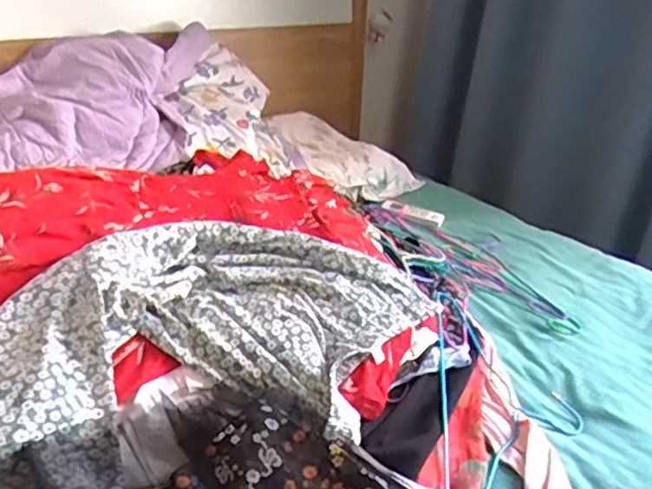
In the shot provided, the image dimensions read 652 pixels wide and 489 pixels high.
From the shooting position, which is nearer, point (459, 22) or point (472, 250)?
point (472, 250)

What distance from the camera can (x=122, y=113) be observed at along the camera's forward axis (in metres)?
1.105

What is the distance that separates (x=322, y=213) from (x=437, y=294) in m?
0.233

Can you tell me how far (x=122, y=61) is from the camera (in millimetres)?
1140

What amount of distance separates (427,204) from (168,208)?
0.687 meters

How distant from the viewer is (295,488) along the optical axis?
0.673 meters

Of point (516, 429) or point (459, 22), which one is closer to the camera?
point (516, 429)

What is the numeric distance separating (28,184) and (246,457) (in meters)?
0.512

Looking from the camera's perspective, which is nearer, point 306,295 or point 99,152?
point 306,295

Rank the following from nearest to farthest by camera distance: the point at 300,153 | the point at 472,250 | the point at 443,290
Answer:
1. the point at 443,290
2. the point at 472,250
3. the point at 300,153

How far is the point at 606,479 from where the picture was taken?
30.95 inches

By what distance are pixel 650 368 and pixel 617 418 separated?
166 millimetres

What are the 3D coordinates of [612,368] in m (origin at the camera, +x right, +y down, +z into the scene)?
(0.429, 0.186, 0.983)

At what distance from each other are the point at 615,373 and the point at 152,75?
2.986 feet

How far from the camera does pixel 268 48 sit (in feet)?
5.868

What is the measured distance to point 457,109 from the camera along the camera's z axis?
2.063 metres

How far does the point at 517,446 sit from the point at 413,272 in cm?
34.4

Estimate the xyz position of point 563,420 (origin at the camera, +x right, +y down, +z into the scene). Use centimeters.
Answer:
(32.2, 23.8, 89.2)

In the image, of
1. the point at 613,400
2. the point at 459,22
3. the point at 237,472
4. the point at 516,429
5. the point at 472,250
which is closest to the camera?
the point at 237,472

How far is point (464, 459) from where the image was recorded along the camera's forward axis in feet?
2.581

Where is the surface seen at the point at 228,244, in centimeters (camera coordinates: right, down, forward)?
(-14.4, -0.1, 96.9)

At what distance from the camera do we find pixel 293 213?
42.78 inches

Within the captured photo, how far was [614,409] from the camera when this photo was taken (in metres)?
0.908
